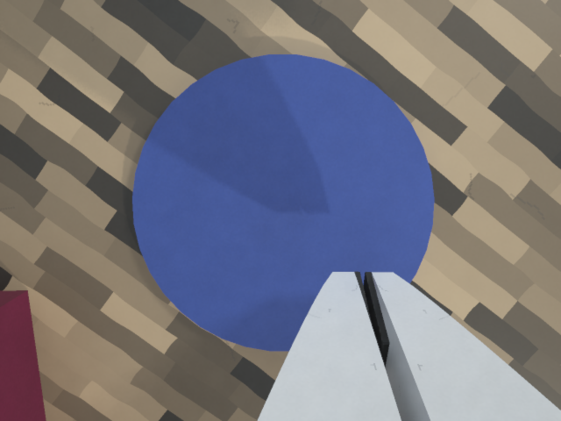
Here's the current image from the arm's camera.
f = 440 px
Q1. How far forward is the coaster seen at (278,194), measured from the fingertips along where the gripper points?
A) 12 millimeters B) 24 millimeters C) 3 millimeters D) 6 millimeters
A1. B

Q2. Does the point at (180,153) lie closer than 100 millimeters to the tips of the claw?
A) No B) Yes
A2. B

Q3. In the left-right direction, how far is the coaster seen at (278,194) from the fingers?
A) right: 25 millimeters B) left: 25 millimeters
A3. B

